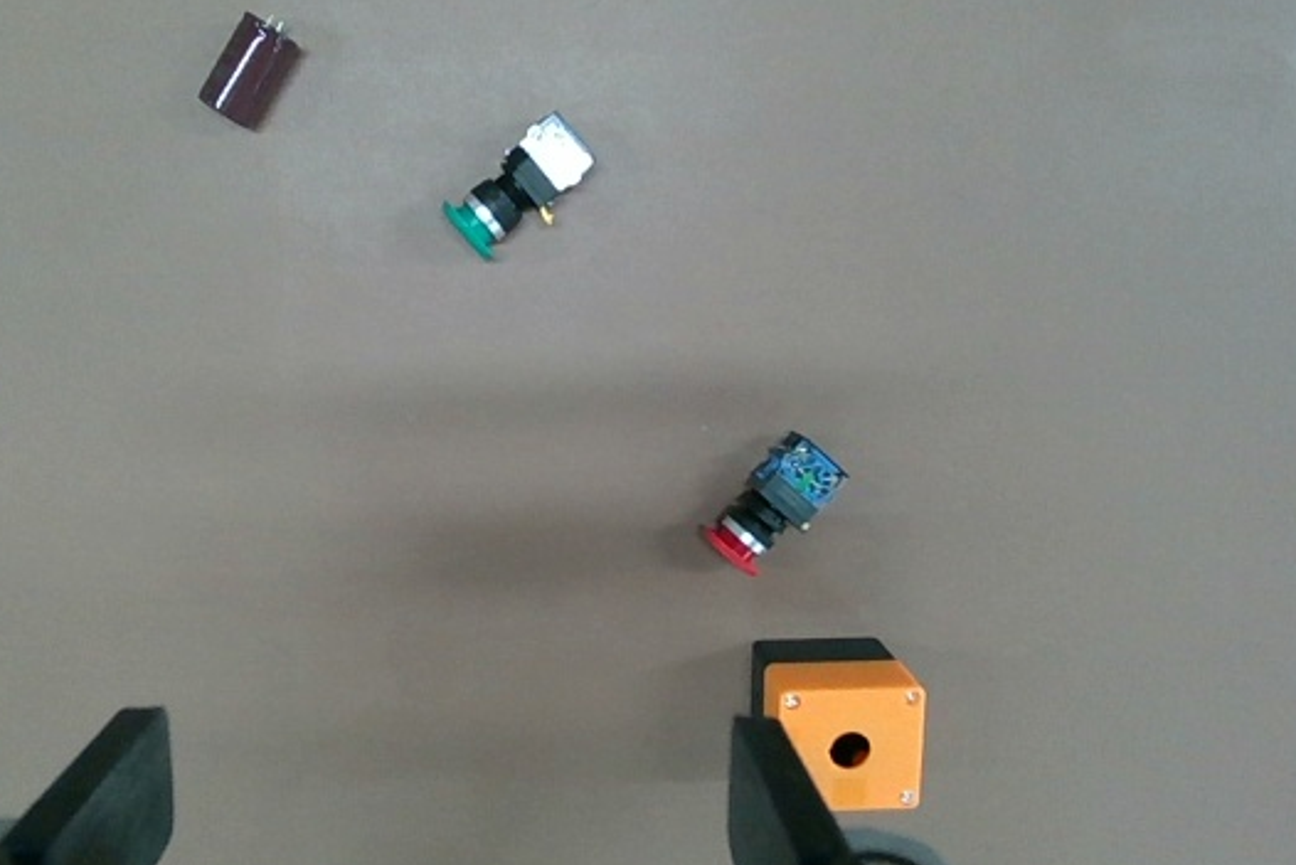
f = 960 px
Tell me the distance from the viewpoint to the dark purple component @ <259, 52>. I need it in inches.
18.9 inches.
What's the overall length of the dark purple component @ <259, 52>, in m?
0.055 meters.
